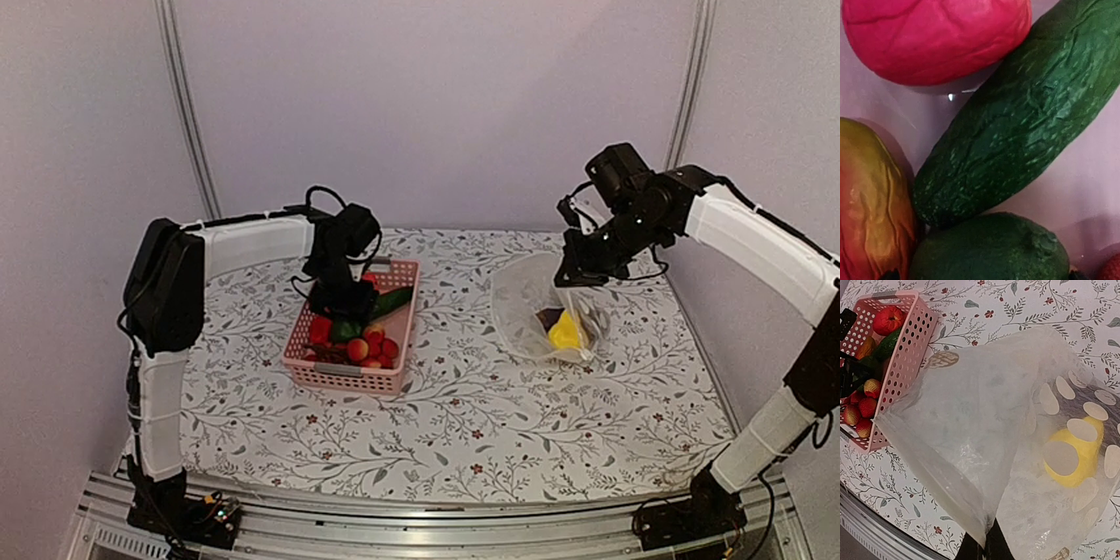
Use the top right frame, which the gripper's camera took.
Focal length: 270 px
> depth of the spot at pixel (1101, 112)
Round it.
12 cm
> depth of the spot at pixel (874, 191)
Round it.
10 cm
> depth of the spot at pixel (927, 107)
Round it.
13 cm
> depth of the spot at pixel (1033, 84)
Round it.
9 cm
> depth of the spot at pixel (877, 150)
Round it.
10 cm
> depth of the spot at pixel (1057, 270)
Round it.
8 cm
